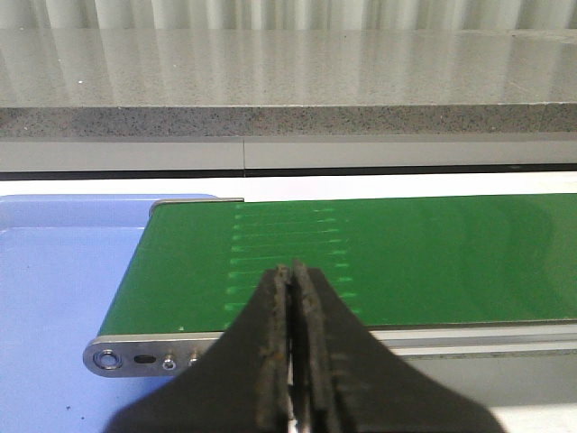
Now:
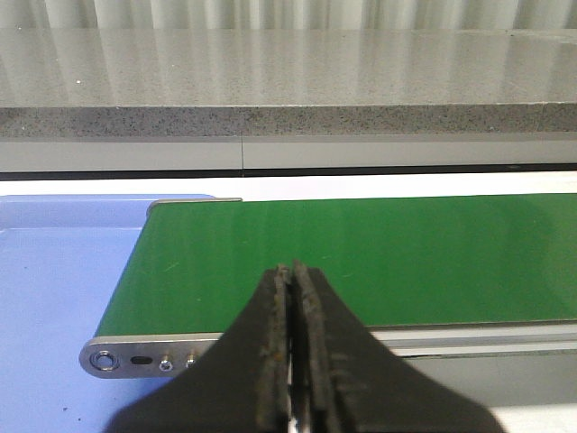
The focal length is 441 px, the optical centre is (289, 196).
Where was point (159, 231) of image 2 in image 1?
[161, 231]
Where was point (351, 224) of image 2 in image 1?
[353, 224]
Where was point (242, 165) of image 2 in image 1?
[244, 165]
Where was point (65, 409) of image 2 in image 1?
[68, 407]
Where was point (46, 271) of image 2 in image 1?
[48, 270]
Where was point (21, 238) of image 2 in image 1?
[23, 238]
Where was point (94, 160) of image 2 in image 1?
[96, 160]
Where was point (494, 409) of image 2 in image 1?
[495, 410]
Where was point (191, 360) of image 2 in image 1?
[194, 359]
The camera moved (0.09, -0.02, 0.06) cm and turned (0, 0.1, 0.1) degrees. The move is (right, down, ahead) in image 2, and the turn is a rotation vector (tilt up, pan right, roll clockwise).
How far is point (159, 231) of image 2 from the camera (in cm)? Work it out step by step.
Match in image 1: (161, 231)
Lens distortion: small
With the camera's turn undone = (161, 231) rotated by (0, -0.1, -0.1) degrees = (160, 231)
Disparity in x = 160 − 159 = 1 px, too small to triangulate
Depth by eye ≈ 33.6 cm
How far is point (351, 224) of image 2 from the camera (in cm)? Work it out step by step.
Match in image 1: (353, 224)
Lens distortion: small
With the camera's turn undone = (353, 224) rotated by (0, -0.1, -0.1) degrees = (352, 224)
Disparity in x = 352 − 351 = 1 px, too small to triangulate
Depth by eye ≈ 34.2 cm
